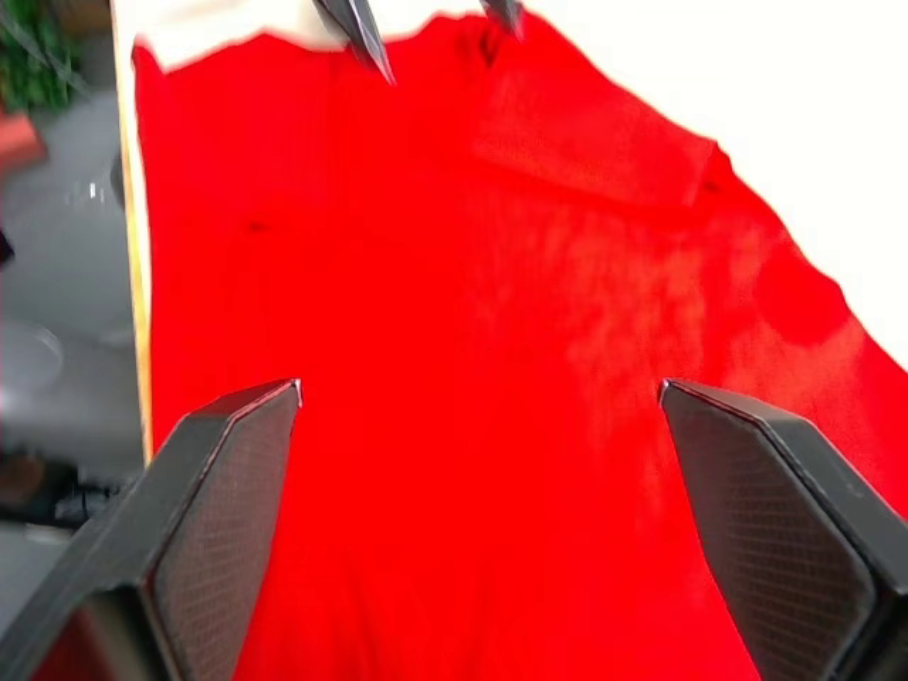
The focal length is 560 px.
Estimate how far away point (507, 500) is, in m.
0.192
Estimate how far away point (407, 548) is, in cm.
18.1
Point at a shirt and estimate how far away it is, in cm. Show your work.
Location: (498, 325)
Opposite edges: (151, 347), (880, 347)
Size in pixels = 880 - 151 = 729 px
Real size ~ 29.0 cm
Depth = focal length * real size / size in pixels = 560 * 29.0 / 729 = 22.3 cm
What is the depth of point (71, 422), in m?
0.367
